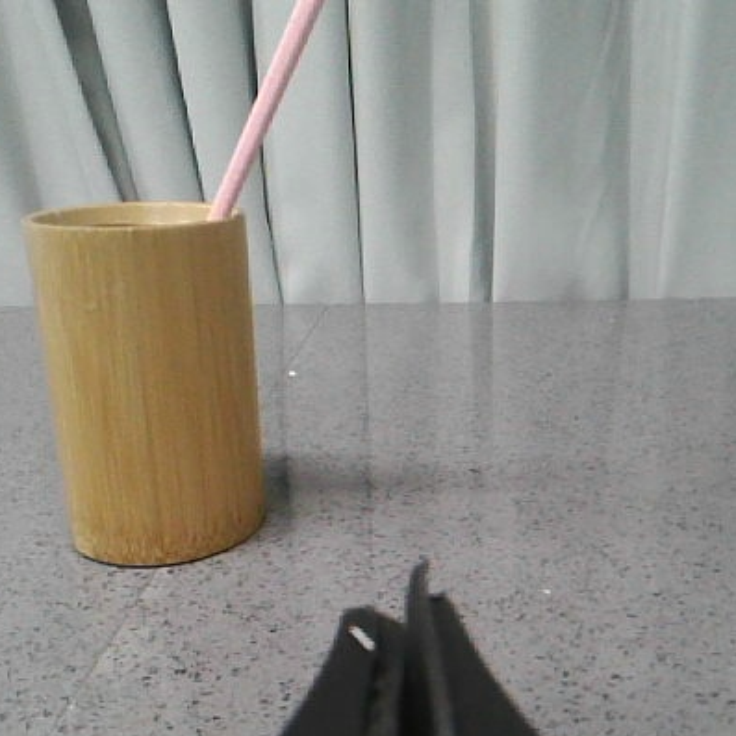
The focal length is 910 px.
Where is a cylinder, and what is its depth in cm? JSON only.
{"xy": [152, 379], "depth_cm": 32.9}
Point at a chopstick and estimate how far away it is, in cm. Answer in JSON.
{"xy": [267, 102], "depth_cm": 32.2}
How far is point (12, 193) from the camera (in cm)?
75.9
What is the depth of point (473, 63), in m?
0.699
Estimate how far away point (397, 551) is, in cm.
36.0
